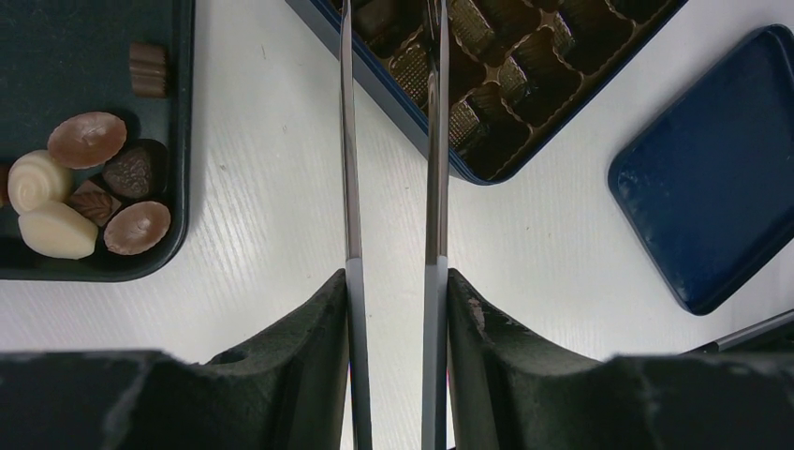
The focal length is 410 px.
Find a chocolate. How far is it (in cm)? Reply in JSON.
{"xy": [139, 225], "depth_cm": 22.0}
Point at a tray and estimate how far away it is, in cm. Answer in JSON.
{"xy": [65, 39], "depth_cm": 20.5}
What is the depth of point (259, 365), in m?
0.066
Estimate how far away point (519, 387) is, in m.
0.052
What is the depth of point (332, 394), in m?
0.098
